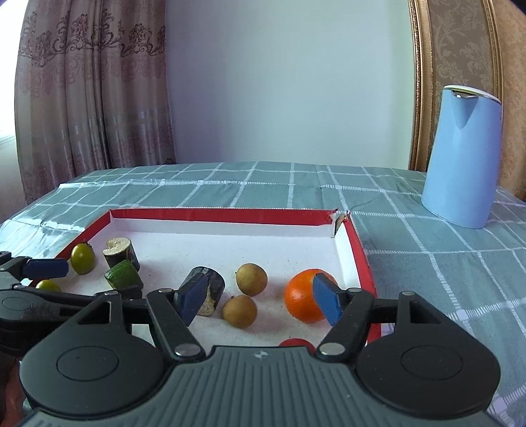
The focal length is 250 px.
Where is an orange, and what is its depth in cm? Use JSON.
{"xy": [304, 301], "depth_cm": 17.8}
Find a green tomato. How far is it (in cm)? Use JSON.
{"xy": [83, 258], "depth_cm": 22.5}
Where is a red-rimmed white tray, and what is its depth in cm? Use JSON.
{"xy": [217, 215], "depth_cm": 30.1}
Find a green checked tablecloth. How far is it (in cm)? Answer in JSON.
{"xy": [263, 184], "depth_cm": 47.3}
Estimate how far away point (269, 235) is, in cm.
29.9
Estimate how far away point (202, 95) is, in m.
1.132
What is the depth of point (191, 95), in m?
1.157
